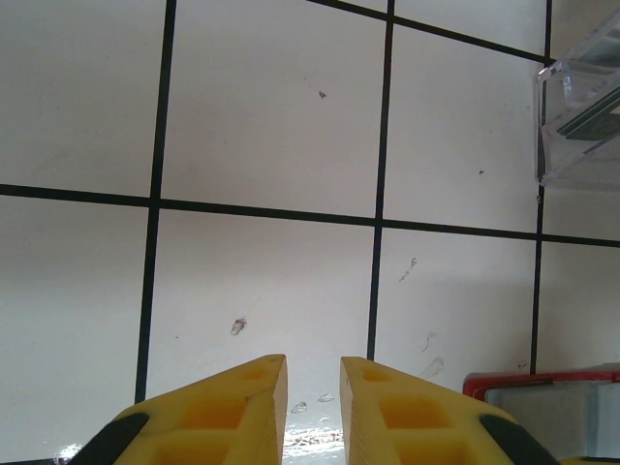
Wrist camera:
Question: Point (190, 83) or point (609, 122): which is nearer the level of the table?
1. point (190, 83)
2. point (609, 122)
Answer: 1.

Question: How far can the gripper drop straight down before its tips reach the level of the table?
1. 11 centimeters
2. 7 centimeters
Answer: 2.

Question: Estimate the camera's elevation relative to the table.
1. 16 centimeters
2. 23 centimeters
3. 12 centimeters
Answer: 1.

